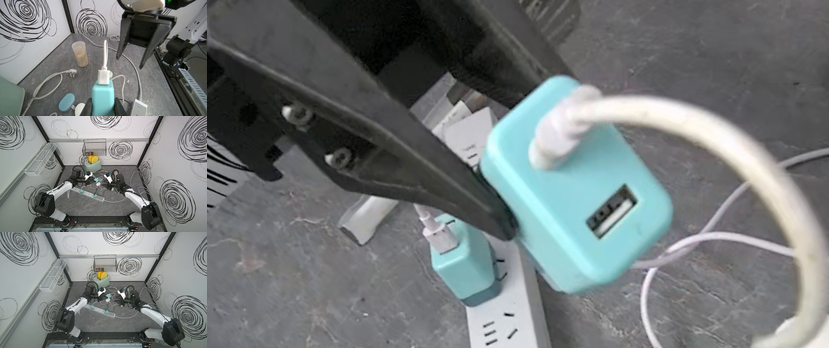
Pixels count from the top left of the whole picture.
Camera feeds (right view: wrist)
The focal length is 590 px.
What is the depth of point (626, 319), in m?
0.400
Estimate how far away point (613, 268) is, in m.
0.128
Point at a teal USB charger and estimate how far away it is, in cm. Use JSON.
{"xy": [574, 189], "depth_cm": 12.7}
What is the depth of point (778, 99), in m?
0.444
